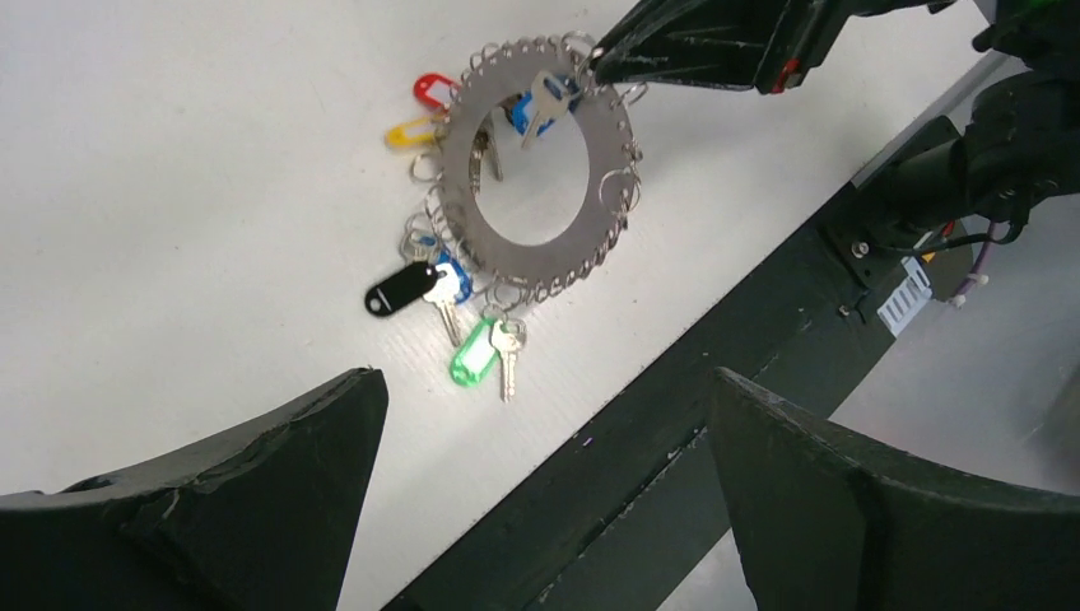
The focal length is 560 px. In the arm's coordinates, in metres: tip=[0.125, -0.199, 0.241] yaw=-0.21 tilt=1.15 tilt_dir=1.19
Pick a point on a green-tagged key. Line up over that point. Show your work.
Green-tagged key: pixel (474, 359)
Going straight down, the gripper lands at: (428, 415)
Gap right in the image ≈ 0.027 m
Gap up in the image ≈ 0.035 m
Image right, in the arm's axes = (cos(yaw), sin(yaw)) = (cos(-0.21), sin(-0.21)) = (0.978, -0.208)
Image up, in the arm's axes = (-sin(yaw), cos(yaw)) = (0.208, 0.978)
Move = gap right * image right + gap up * image up = 0.027 * (0.978, -0.208) + 0.035 * (0.208, 0.978) = (0.034, 0.029) m
Target = tip + move = (0.125, -0.199) + (0.034, 0.029) = (0.159, -0.170) m
Length of the move = sqrt(0.034^2 + 0.029^2) = 0.045 m
Lined up to begin with (within 0.02 m)? 0.045 >= 0.02, so no
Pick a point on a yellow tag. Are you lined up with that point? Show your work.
Yellow tag: pixel (410, 134)
Going straight down, the gripper lands at: (428, 415)
Gap right in the image ≈ -0.024 m
Gap up in the image ≈ 0.179 m
Image right, in the arm's axes = (cos(yaw), sin(yaw)) = (cos(-0.21), sin(-0.21)) = (0.978, -0.208)
Image up, in the arm's axes = (-sin(yaw), cos(yaw)) = (0.208, 0.978)
Move = gap right * image right + gap up * image up = -0.024 * (0.978, -0.208) + 0.179 * (0.208, 0.978) = (0.014, 0.180) m
Target = tip + move = (0.125, -0.199) + (0.014, 0.180) = (0.139, -0.019) m
Length of the move = sqrt(0.014^2 + 0.180^2) = 0.181 m
Lined up (within 0.02 m)? 0.181 >= 0.02, so no
